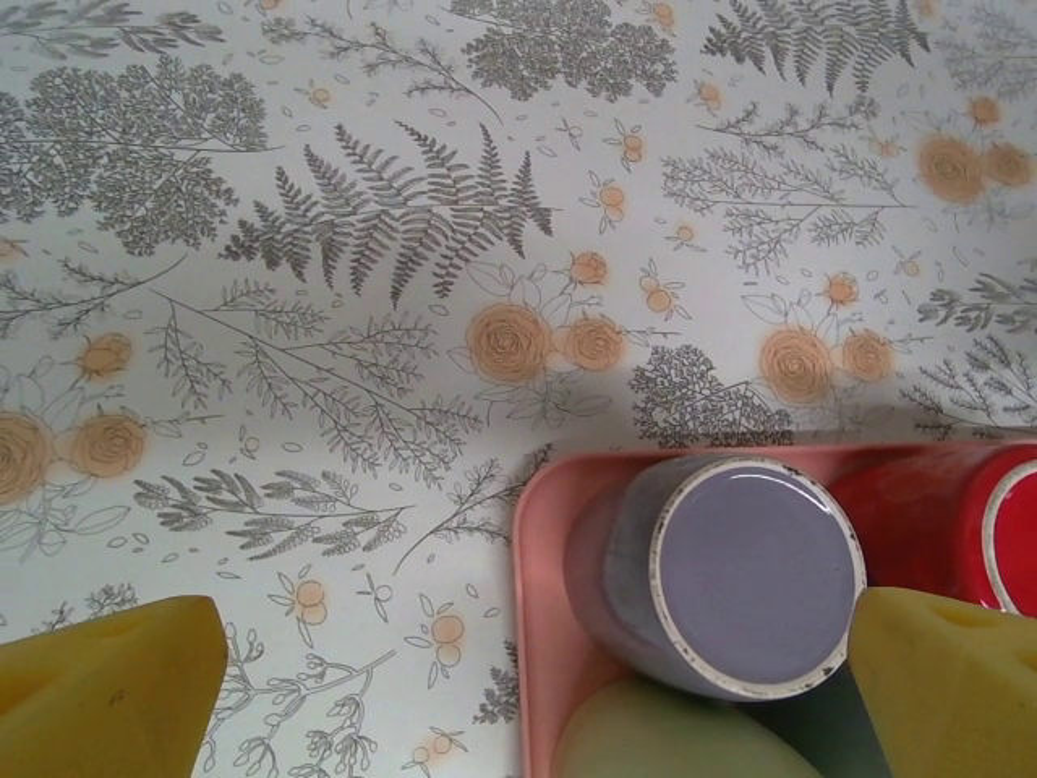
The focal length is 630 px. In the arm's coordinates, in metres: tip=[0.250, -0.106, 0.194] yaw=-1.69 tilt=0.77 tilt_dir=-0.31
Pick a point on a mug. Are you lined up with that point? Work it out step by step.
Mug: at (715, 571)
Where the gripper would land if it went straight down: (455, 599)
Error right in the picture ≈ 0.073 m
Error up in the picture ≈ 0.009 m
Picture right, in the arm's axes = (cos(yaw), sin(yaw)) = (cos(-1.69), sin(-1.69)) = (-0.119, -0.993)
Picture up, in the arm's axes = (-sin(yaw), cos(yaw)) = (0.993, -0.119)
Move = error right × picture right + error up × picture up = 0.073 × (-0.119, -0.993) + 0.009 × (0.993, -0.119) = (0.000, -0.074) m
New position = tip + move = (0.250, -0.106) + (0.000, -0.074) = (0.250, -0.180) m
Distance to move = √(0.000² + (-0.074)²) = 0.074 m
Lined up (within 0.02 m)? 0.074 ≥ 0.02, so no
